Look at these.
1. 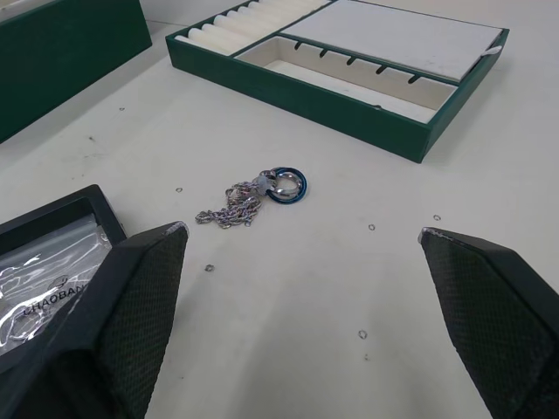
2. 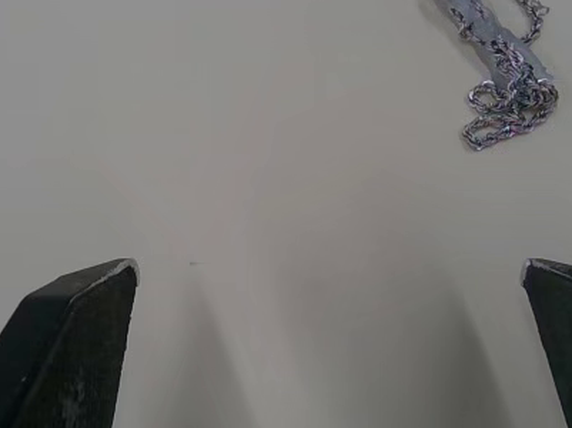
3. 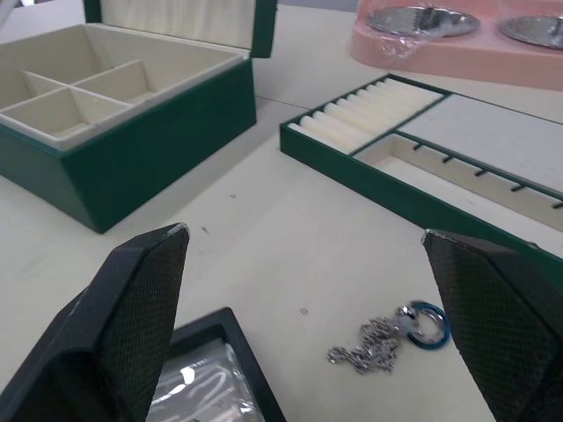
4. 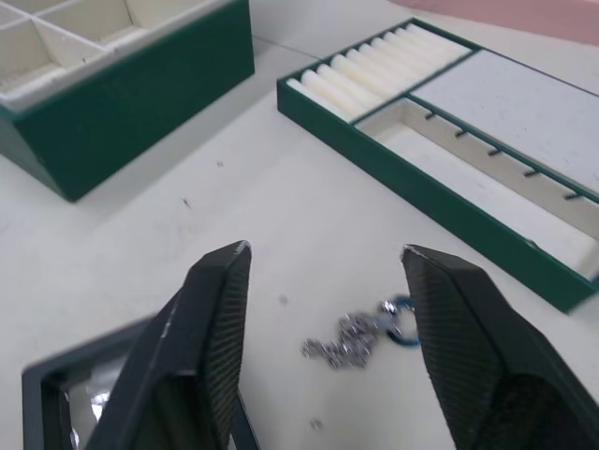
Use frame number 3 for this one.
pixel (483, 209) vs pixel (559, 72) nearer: Pixel (483, 209).
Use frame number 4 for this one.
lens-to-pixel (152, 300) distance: 16.9 centimetres.
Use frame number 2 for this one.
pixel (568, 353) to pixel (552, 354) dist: 0.5 centimetres.
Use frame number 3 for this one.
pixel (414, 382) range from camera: 14.1 centimetres.
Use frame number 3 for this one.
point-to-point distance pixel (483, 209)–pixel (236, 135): 19.6 centimetres.
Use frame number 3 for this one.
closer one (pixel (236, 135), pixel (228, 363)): Pixel (228, 363).
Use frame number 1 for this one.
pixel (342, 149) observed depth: 19.9 centimetres.
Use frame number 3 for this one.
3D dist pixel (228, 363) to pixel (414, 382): 7.8 centimetres.
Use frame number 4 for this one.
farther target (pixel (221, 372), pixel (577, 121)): Pixel (577, 121).
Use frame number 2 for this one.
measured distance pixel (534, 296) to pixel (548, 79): 6.9 centimetres.
